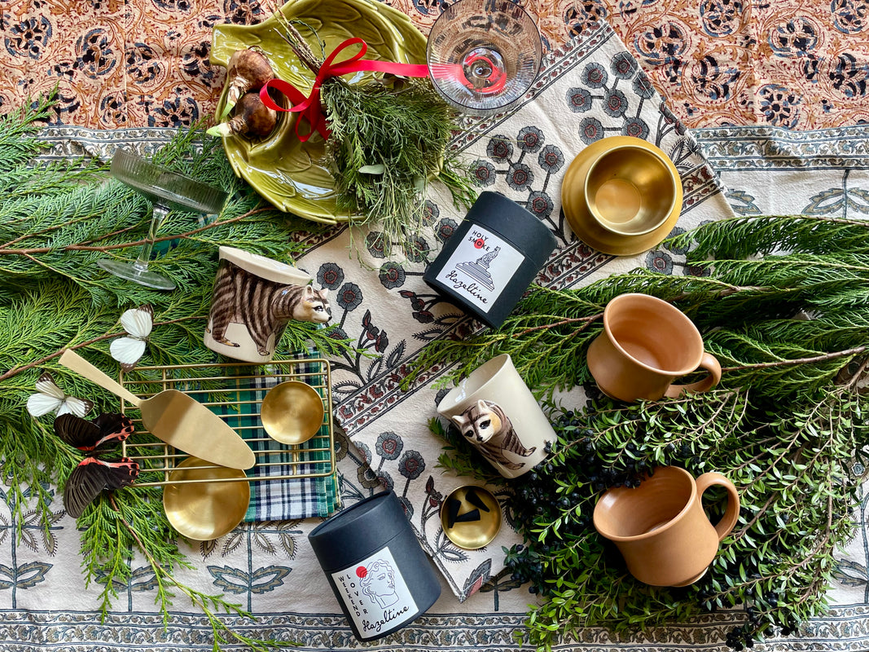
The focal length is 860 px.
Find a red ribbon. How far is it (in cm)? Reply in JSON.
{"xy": [322, 76], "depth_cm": 76.1}
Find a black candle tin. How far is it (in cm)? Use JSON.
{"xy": [375, 566], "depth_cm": 72.9}
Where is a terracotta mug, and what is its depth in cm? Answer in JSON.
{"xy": [665, 525], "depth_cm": 69.0}
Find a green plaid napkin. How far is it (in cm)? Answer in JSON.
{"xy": [280, 455], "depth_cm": 80.2}
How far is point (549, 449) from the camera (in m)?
0.751
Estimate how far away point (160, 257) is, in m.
0.791
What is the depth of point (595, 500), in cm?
74.2
